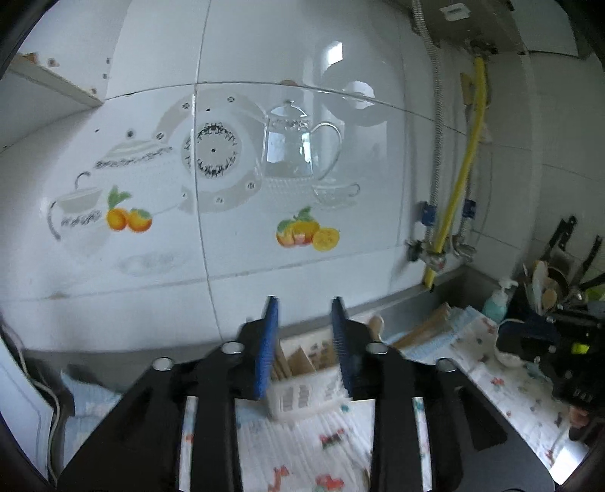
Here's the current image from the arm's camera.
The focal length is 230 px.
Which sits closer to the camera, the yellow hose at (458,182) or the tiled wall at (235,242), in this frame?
tiled wall

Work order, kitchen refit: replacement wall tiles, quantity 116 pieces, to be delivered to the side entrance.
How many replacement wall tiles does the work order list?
The work order lists 116 pieces.

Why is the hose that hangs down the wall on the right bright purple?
The hose hanging there isn't purple; it is yellow.

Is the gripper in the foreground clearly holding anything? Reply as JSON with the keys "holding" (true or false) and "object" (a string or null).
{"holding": false, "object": null}

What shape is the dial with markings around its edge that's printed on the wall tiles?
The dial printed on the tiles is round.

